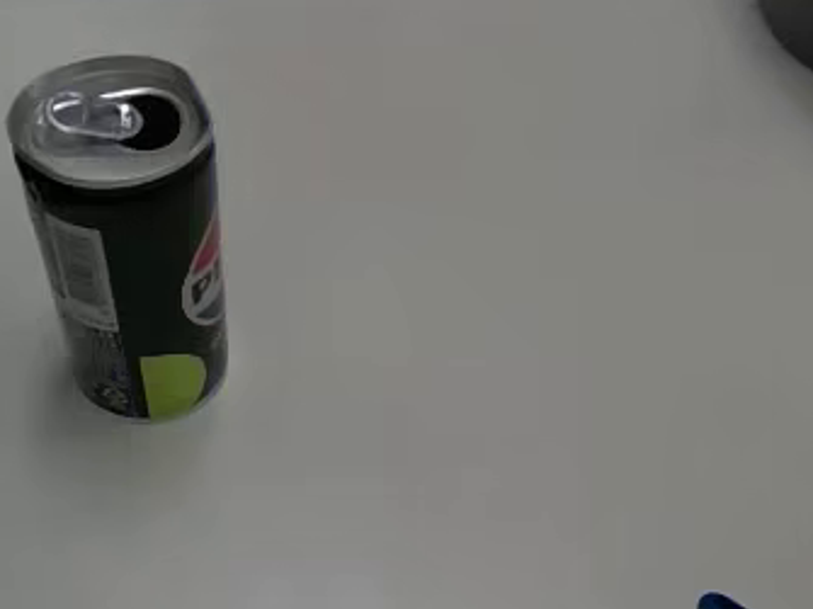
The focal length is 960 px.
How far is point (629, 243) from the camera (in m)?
0.374
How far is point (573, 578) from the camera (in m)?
0.282
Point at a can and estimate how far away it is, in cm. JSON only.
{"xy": [120, 180], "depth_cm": 23.0}
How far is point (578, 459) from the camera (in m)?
0.309
